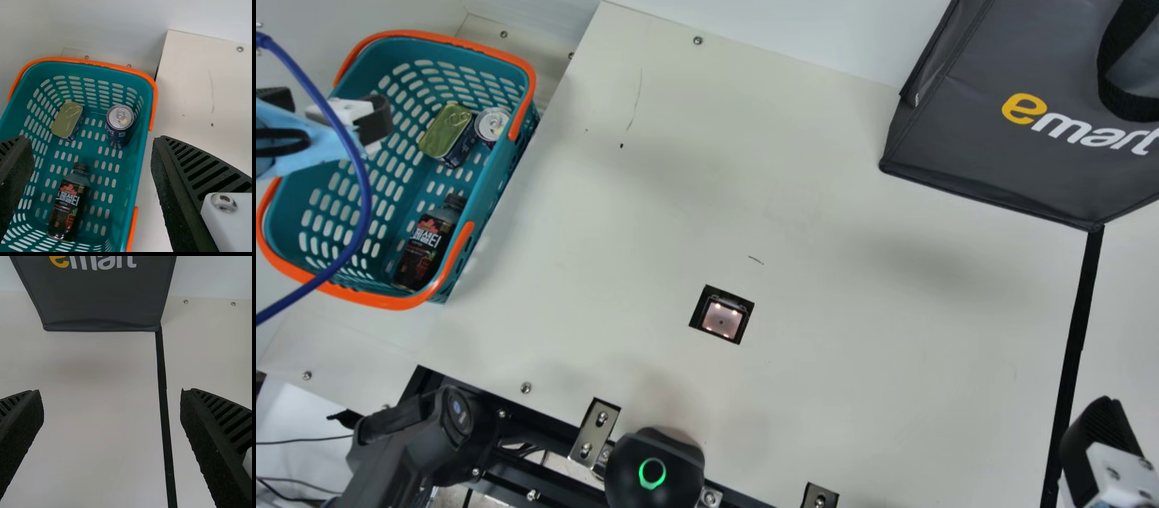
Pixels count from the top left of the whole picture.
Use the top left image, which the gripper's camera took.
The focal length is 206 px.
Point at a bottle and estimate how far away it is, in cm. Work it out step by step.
Pixel: (69, 203)
Endpoints: (56, 197), (83, 206)
Size in the image = sqrt((83 - 56)^2 + (206 - 197)^2) = 28 px
True size: about 6.2 cm
Depth = focal length * true size / size in the image = 206 * 6.2 / 28 = 45.6 cm
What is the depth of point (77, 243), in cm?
43.3
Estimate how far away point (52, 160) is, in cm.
53.4
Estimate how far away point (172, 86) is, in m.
0.441
